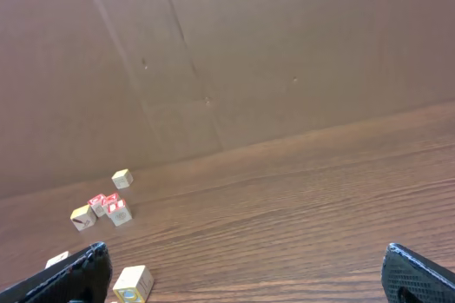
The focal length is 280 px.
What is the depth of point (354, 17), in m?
0.504
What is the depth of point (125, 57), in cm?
58.6
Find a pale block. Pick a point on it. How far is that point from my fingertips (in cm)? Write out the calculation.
Where the fingertips would meet: at (244, 258), depth ≈ 9.5 cm
Pale block: at (82, 217), depth ≈ 50.7 cm
Forward = object depth - fingertip depth = 50.7 - 9.5 = 41.2 cm
Right of the fingertips ≈ -29.4 cm
Down from the fingertips ≈ 7.8 cm
Distance = √(forward² + right² + down²) = √(41.2² + (-29.4)² + 7.8²) = 51.2 cm
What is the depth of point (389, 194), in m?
0.368
